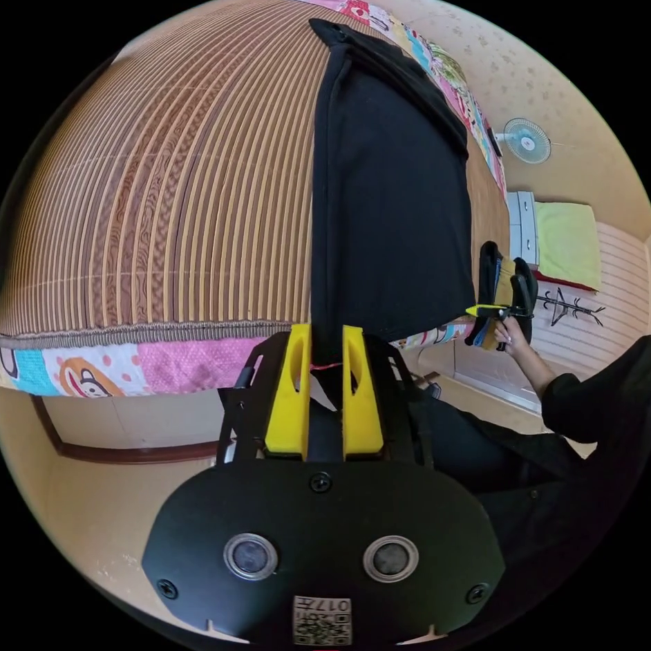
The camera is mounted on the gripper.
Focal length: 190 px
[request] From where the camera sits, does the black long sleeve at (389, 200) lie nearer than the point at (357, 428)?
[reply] no
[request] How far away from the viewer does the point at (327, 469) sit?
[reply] approximately 4.8 centimetres
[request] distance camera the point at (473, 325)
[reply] approximately 51.2 centimetres
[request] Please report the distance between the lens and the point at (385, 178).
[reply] approximately 19.0 centimetres
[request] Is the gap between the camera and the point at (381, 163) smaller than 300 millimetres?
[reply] yes
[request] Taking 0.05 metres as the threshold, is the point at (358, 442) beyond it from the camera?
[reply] yes
